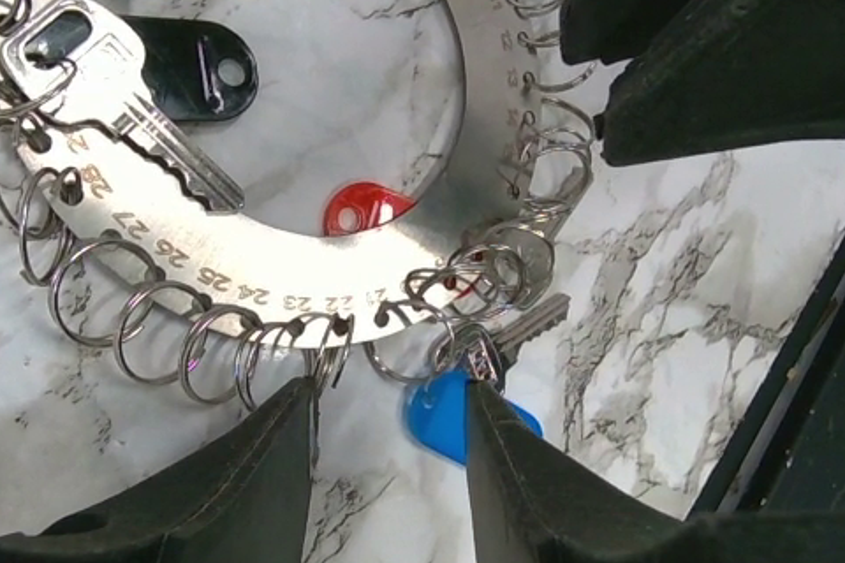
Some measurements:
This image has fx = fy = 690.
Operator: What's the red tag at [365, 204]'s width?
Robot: 0.5 inches
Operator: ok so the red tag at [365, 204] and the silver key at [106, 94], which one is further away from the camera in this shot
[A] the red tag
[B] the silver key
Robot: A
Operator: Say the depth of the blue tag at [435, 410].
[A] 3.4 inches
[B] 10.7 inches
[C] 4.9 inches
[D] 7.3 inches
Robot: D
